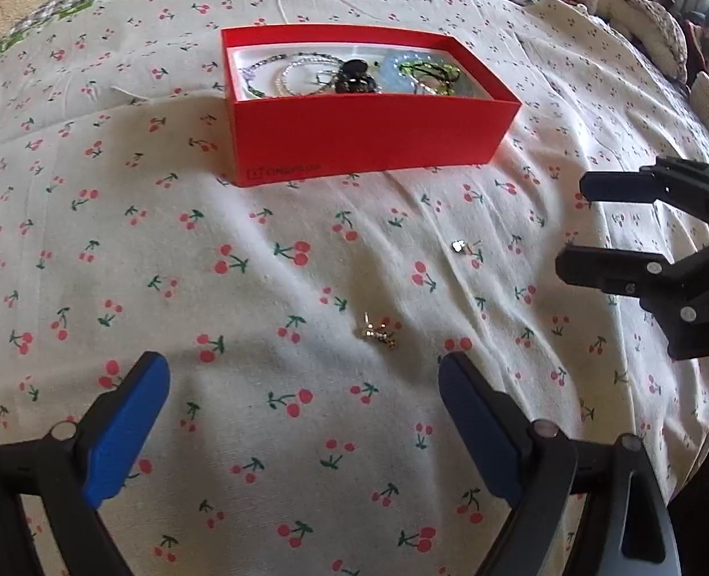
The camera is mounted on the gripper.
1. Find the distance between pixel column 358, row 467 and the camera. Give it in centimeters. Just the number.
13.1
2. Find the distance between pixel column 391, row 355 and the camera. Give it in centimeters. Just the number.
16.0
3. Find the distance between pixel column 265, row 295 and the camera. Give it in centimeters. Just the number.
15.4
